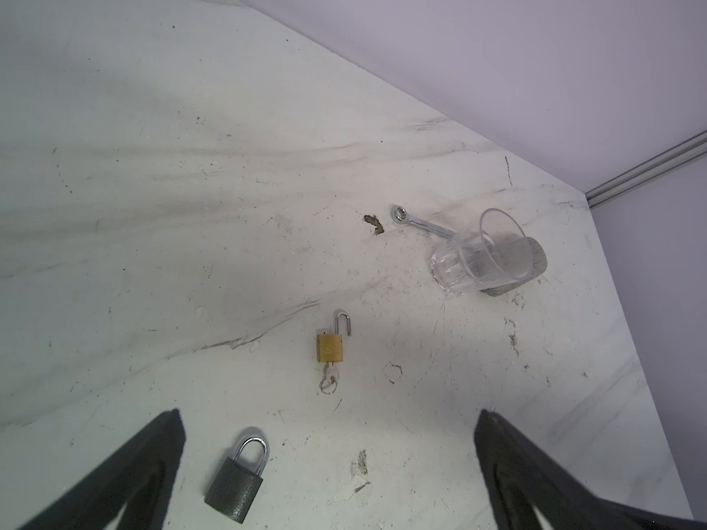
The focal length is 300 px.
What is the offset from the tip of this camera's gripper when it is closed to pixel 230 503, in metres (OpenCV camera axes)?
(-0.081, 0.111, 0.116)

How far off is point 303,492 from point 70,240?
268mm

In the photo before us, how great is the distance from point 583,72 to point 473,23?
214 millimetres

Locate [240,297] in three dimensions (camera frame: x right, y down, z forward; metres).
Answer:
(-0.106, 0.028, 0.273)

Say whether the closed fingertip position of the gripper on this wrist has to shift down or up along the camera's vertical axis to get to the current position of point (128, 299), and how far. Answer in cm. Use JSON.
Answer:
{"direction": "up", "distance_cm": 2.4}

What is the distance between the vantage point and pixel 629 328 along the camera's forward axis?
2.160 feet

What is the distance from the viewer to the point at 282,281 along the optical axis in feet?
0.978

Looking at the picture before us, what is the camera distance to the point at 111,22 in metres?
0.302

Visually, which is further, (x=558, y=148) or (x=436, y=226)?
(x=558, y=148)

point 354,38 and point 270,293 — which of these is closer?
point 270,293

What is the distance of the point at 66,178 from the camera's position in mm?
235

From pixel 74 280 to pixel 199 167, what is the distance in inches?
5.63

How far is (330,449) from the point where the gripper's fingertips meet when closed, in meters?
0.203

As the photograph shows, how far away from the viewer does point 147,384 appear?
218mm

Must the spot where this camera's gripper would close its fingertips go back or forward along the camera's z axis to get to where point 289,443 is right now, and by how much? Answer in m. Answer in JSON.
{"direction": "forward", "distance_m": 0.158}

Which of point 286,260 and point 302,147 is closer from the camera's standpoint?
point 286,260

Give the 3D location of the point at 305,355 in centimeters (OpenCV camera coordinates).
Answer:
(-4.6, 8.1, 28.5)

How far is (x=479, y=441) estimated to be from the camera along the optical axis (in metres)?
0.098

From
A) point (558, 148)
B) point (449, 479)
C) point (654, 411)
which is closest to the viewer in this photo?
point (449, 479)

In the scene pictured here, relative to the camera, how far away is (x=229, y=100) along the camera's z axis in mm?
342

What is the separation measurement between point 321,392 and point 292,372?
0.107ft

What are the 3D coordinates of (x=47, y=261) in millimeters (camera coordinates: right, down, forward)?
(-234, -2, 211)

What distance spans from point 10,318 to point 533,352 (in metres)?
0.566

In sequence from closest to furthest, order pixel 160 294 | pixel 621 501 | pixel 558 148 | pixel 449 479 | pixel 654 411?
pixel 160 294 → pixel 449 479 → pixel 621 501 → pixel 654 411 → pixel 558 148

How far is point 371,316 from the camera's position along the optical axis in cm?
33.6

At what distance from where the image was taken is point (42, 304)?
20.2 cm

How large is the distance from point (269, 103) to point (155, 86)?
12.6cm
